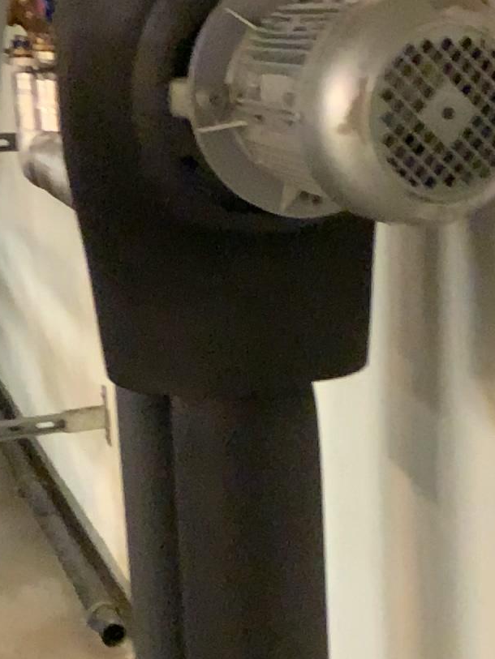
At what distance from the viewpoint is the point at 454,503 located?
4.85 feet

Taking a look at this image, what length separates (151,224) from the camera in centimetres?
115

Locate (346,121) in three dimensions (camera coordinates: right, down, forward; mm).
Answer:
(62, -132, 817)

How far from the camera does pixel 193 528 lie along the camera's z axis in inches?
51.3

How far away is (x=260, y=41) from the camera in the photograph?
961 millimetres

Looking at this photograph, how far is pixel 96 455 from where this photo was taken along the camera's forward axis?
11.5ft

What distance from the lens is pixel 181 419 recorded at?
4.04 ft

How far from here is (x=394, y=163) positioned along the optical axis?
84cm

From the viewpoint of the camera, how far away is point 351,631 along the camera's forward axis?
1836mm

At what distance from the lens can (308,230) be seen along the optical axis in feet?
3.79
